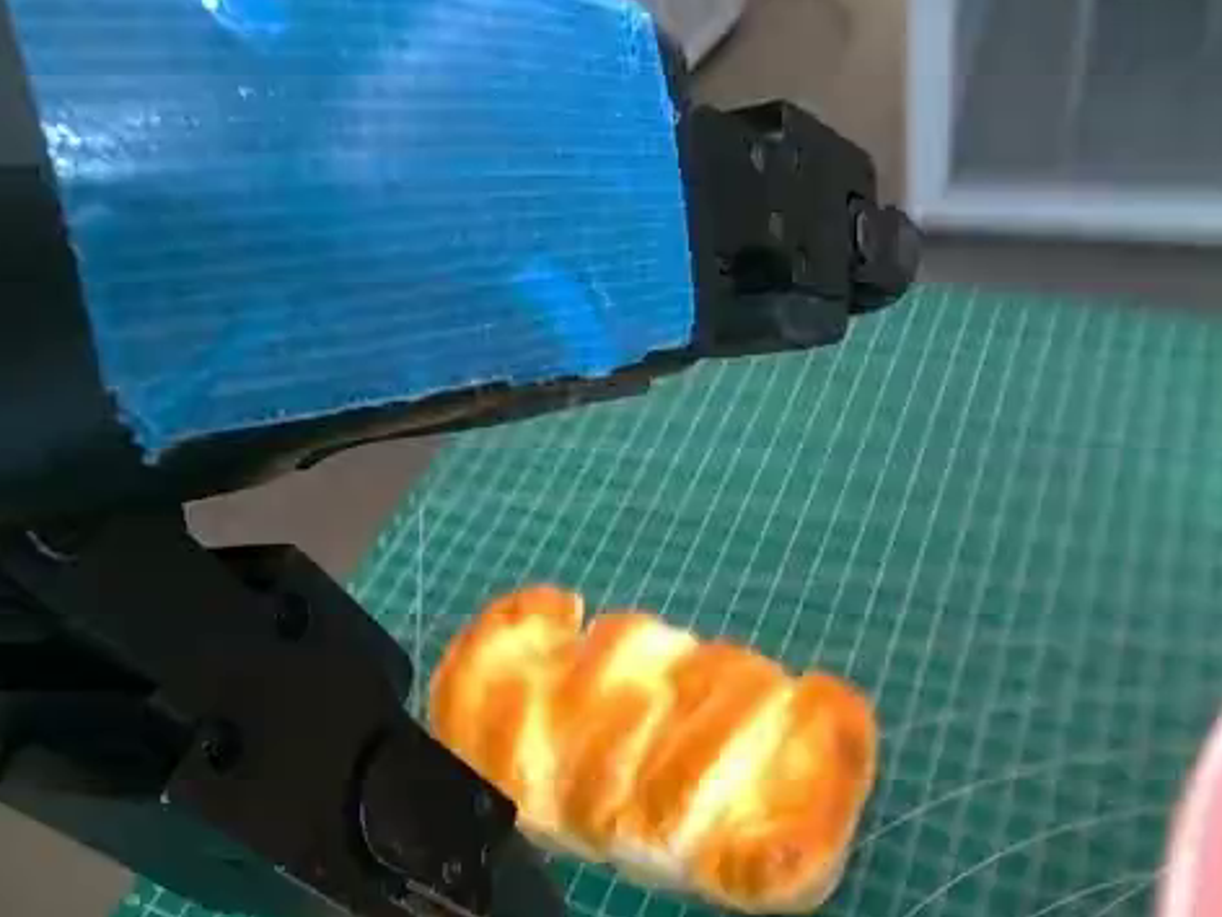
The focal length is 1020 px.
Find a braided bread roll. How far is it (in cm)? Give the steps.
Location: (661, 752)
Opposite edges: (432, 677), (855, 818)
Span in pixels = √((855 - 432)² + (818 - 677)²) = 446 px
Actual span ≈ 10.8 cm
Depth = focal length · actual span / span in pixels = 1020 · 10.8 / 446 = 24.7 cm
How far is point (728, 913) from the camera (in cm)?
24.5
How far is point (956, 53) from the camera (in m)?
1.319
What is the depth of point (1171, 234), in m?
1.335
